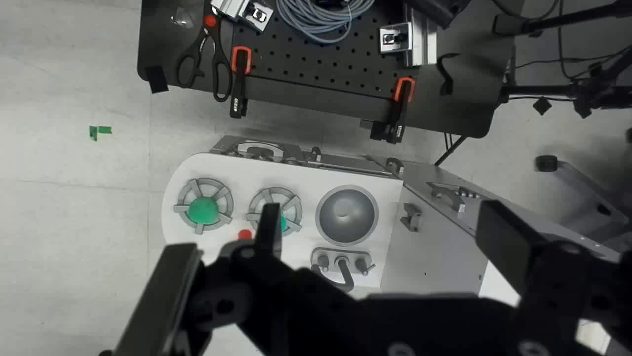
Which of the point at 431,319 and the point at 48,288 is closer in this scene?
the point at 431,319

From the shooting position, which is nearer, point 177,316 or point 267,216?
point 177,316

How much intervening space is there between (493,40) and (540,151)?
999 millimetres

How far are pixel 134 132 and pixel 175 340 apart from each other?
4.393ft

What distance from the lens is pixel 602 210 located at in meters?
1.452

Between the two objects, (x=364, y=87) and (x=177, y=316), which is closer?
(x=177, y=316)

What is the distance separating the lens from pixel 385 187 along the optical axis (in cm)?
89.4

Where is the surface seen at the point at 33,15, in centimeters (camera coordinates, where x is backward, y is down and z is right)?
(-114.6, -51.5, -89.2)

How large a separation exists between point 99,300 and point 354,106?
1328 mm

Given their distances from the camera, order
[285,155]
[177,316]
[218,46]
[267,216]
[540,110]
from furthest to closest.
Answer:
[540,110] → [285,155] → [218,46] → [267,216] → [177,316]

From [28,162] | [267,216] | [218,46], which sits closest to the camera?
[267,216]

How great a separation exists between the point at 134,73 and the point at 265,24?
84.8 cm

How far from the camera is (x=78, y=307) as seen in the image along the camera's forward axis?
1.391 meters

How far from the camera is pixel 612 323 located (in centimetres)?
11.4

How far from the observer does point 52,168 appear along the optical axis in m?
1.261

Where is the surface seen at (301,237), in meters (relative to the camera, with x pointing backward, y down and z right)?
(-0.911, 0.147, -0.037)

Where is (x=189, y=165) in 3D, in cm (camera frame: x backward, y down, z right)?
(-85.5, -3.1, -29.8)

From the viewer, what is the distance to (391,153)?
4.487ft

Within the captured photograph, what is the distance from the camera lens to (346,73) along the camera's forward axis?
0.591 metres

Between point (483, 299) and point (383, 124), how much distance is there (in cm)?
55.2

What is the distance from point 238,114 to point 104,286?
117.4 centimetres

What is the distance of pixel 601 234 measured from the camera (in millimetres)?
1433

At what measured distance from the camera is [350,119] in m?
1.323
